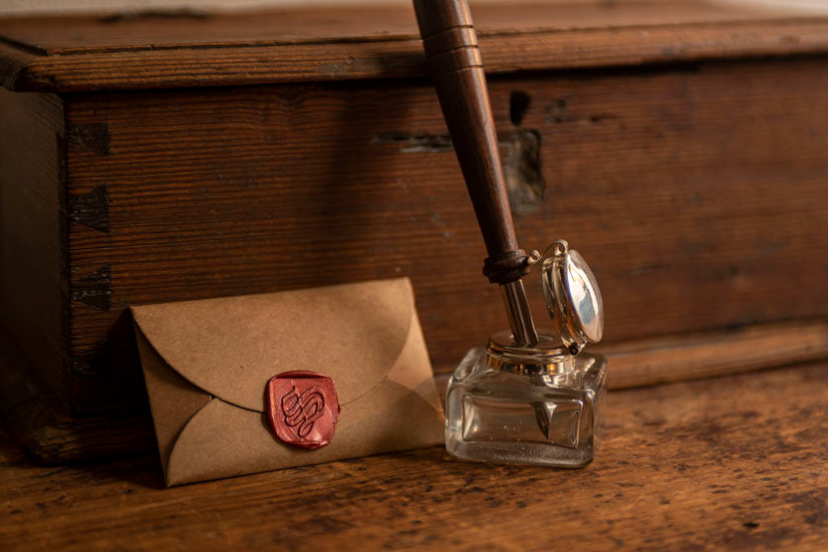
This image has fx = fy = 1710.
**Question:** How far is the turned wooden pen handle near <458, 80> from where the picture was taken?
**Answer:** 556 mm

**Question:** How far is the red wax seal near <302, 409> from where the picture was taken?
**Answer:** 553 mm

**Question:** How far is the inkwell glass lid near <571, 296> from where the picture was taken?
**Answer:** 536 mm

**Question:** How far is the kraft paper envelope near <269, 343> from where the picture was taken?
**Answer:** 555 mm

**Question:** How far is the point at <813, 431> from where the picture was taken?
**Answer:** 585 mm

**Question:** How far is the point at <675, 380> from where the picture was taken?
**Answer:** 636 mm

